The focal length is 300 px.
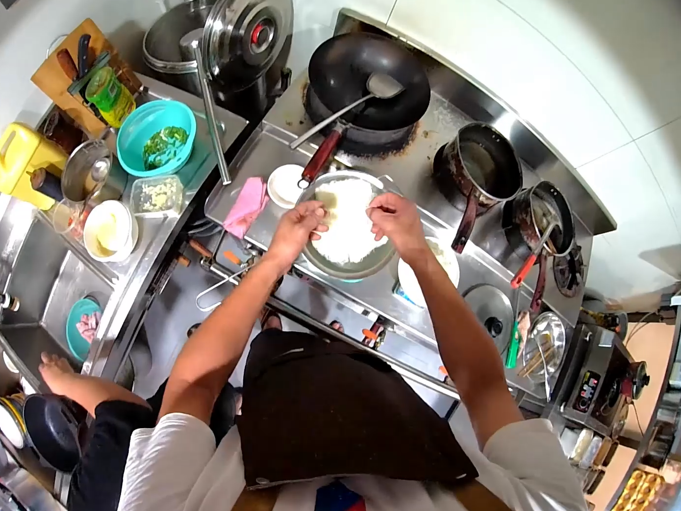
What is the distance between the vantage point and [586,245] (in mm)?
925

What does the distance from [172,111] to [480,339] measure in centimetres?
87.7

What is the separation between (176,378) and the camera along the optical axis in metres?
0.331

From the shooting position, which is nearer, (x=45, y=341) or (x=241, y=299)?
(x=241, y=299)

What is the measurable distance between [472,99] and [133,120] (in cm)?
103.9

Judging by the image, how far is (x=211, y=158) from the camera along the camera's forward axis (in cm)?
69.9

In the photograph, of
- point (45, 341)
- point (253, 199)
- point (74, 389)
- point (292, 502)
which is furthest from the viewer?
point (45, 341)

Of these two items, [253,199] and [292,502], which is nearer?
[292,502]

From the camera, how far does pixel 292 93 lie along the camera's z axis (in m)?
0.767

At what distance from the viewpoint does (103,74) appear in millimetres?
448

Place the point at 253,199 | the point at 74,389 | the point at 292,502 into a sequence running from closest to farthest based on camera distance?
1. the point at 292,502
2. the point at 74,389
3. the point at 253,199

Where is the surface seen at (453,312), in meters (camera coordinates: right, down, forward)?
(0.171, 0.084, 0.424)

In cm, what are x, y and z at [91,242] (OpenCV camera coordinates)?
(-63.4, -3.8, 57.6)

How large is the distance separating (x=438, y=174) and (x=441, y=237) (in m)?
0.182

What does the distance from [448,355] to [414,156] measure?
0.573 metres

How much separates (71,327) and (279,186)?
90.8 cm

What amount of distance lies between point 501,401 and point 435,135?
75.2 centimetres

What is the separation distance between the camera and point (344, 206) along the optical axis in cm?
69.3

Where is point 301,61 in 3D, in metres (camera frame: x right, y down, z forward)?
(-0.139, -0.758, 0.992)

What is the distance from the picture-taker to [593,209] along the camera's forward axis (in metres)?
0.969

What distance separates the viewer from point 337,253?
69.5 cm

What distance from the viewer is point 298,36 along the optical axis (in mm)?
879
